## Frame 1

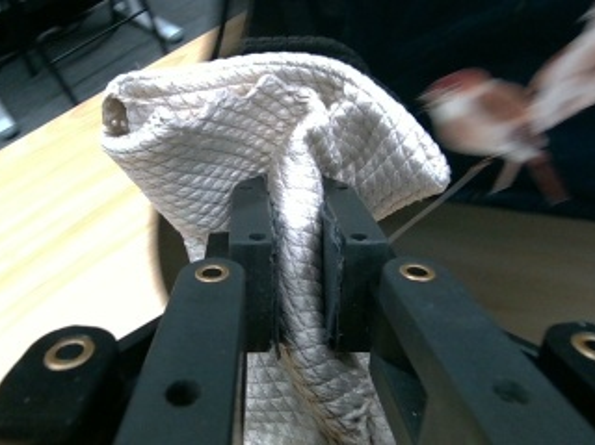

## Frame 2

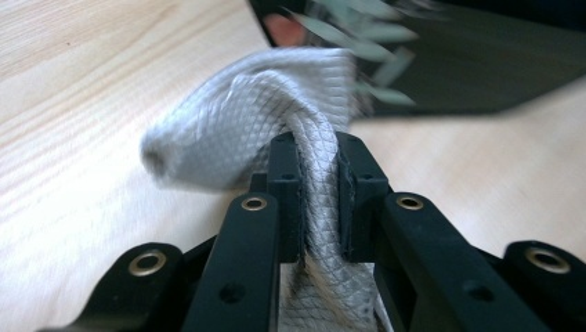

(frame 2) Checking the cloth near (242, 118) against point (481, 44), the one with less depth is the cloth near (242, 118).
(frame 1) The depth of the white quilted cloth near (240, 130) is 10.4 cm.
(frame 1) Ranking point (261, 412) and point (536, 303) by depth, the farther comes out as point (536, 303).
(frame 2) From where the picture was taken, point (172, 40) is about 15.8 cm away.
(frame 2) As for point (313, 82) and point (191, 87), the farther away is point (191, 87).
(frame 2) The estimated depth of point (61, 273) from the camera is 11.3 cm.
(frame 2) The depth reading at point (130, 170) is 13.0 cm.
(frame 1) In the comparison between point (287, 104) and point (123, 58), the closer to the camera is point (287, 104).
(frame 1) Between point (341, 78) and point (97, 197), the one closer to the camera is point (341, 78).
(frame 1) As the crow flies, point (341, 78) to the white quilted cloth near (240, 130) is 2.9 cm.
